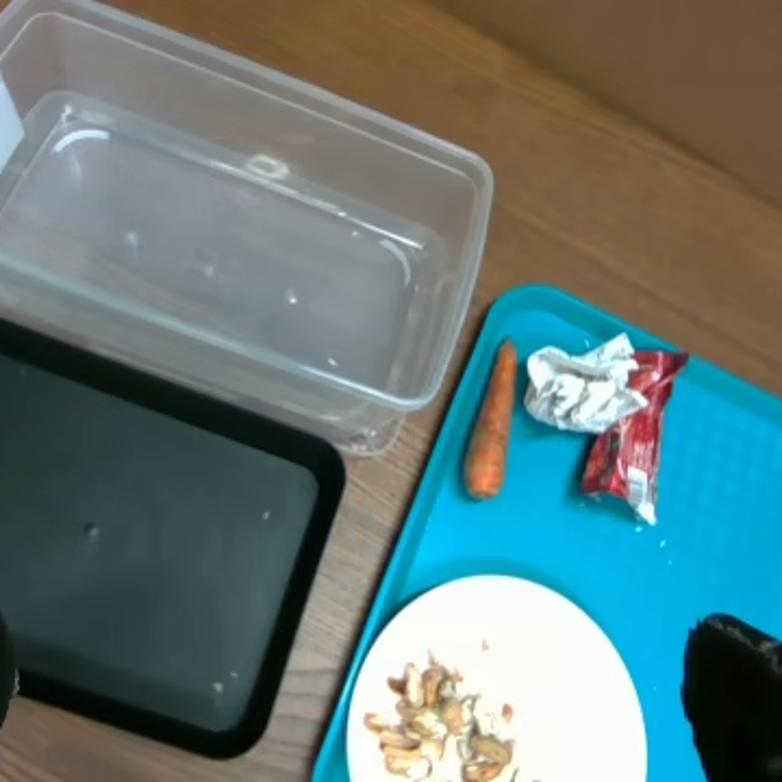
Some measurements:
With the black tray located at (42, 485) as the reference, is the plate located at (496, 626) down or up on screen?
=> Down
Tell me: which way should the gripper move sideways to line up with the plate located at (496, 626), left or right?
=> Right
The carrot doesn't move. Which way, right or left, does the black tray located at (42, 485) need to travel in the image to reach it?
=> Right
